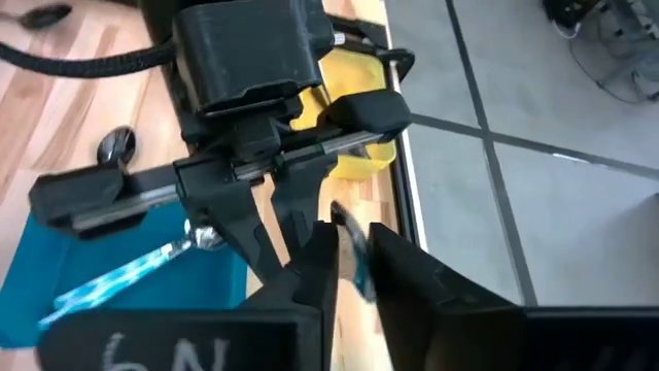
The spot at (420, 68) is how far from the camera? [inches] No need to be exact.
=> 79 inches
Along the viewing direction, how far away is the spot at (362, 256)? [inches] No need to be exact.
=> 4 inches
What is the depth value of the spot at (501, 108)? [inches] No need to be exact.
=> 82 inches
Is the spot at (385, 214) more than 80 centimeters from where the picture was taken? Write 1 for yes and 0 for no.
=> 0
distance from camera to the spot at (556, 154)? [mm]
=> 2033 millimeters
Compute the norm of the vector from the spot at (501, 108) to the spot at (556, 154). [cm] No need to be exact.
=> 43 centimeters
